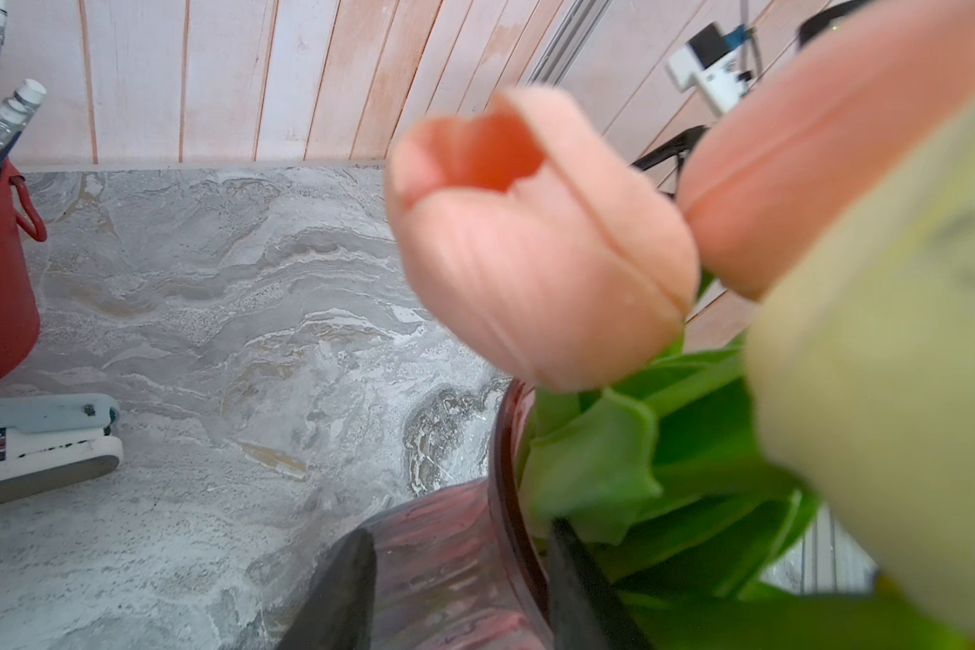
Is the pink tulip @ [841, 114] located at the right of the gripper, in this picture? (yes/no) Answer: yes
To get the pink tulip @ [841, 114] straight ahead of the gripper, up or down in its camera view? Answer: up
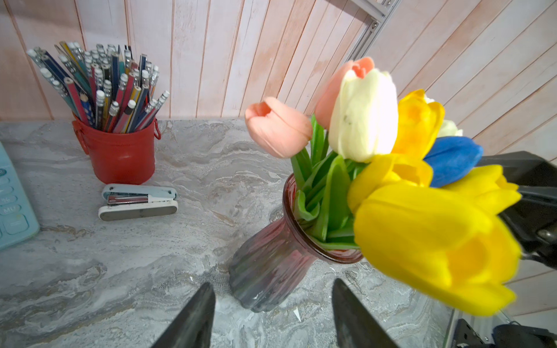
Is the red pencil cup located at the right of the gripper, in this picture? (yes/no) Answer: no
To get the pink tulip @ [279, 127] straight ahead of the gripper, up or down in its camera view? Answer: up
